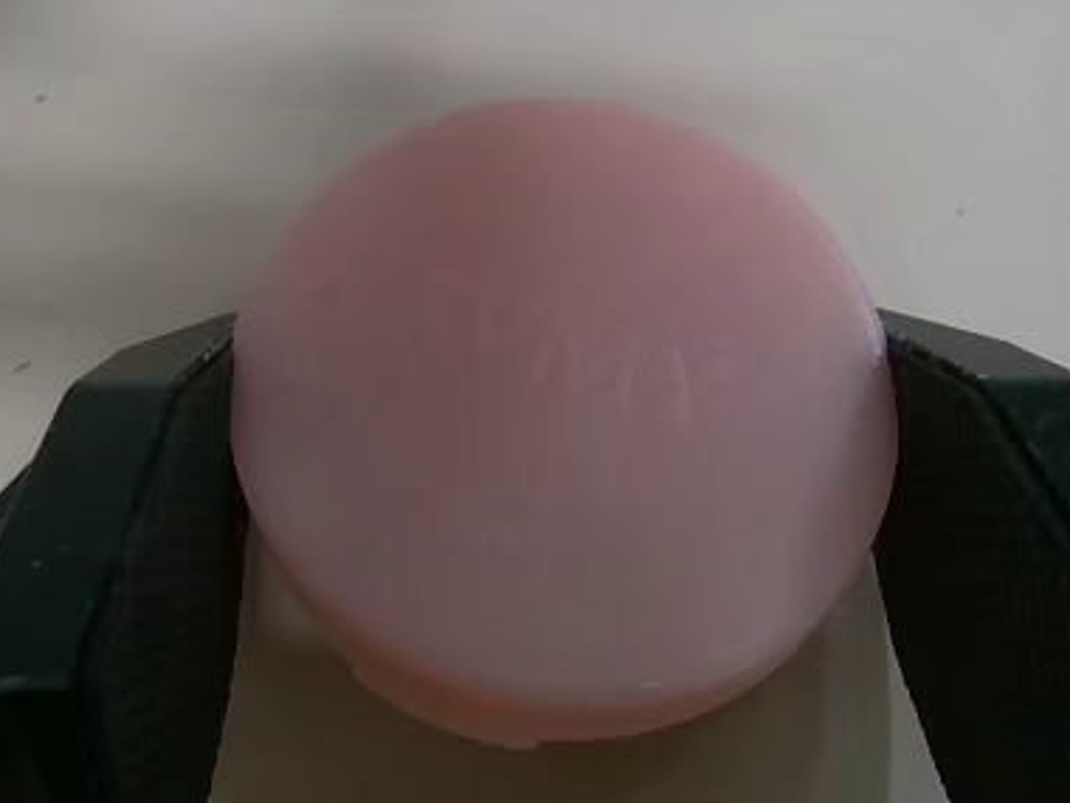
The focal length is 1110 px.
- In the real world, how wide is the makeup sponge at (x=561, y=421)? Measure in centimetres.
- 4.8 centimetres
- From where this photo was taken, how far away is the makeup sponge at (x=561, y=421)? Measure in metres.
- 0.078 metres
